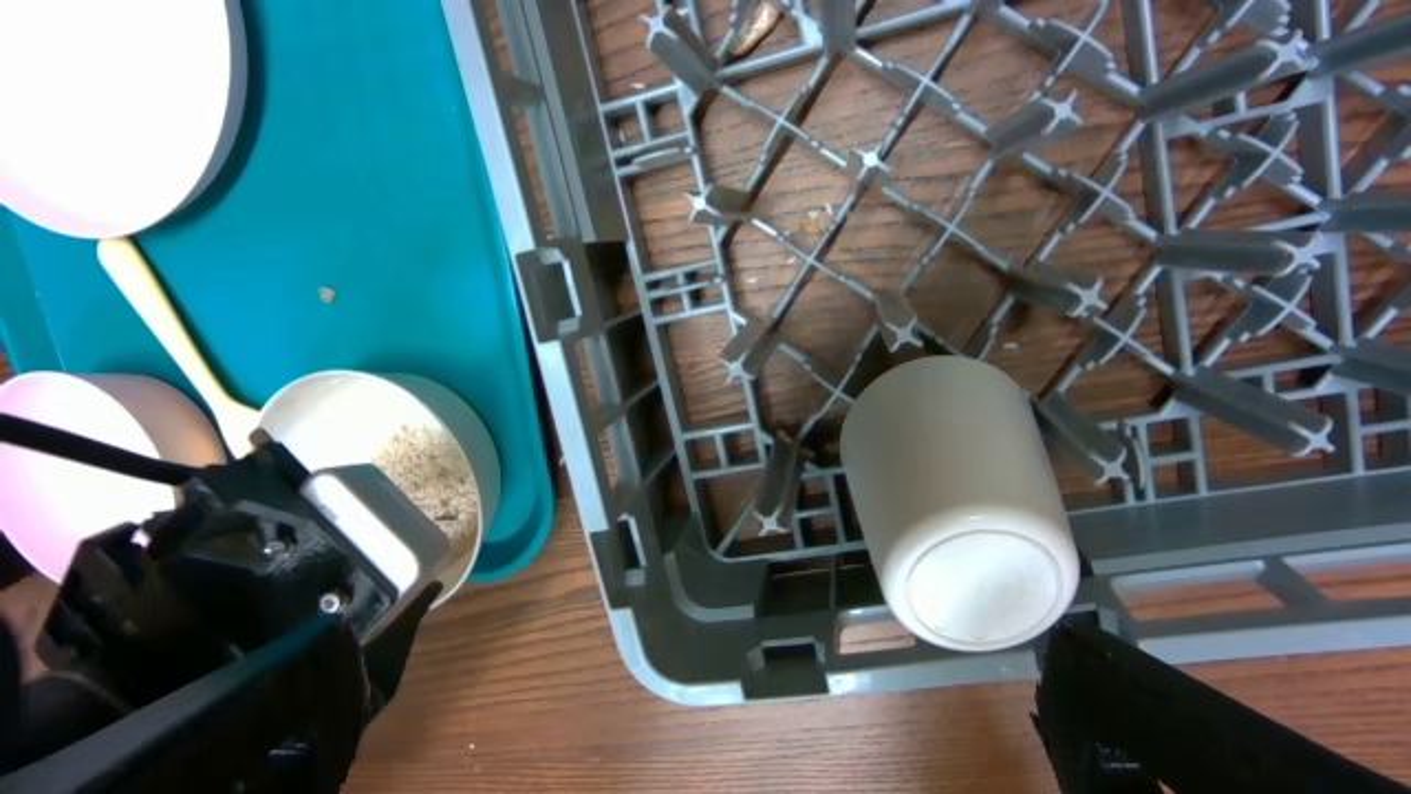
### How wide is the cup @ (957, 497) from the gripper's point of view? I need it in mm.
Just about 61 millimetres.

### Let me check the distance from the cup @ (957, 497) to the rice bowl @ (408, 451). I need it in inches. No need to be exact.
They're about 10 inches apart.

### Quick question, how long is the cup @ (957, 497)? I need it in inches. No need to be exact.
About 4 inches.

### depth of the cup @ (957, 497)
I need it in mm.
It's 204 millimetres away.

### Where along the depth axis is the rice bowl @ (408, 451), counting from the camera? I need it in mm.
Maybe 349 millimetres.

